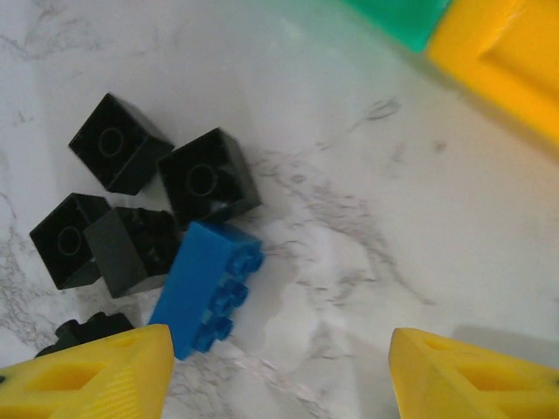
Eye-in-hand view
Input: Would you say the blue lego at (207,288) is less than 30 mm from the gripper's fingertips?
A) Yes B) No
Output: B) No
